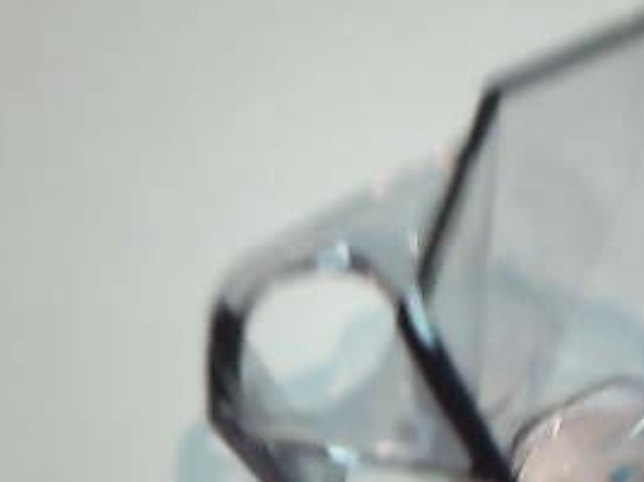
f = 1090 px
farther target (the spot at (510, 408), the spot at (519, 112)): the spot at (510, 408)
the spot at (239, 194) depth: 0.256 m
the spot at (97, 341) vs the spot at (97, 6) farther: the spot at (97, 6)
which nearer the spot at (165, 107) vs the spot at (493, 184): the spot at (493, 184)
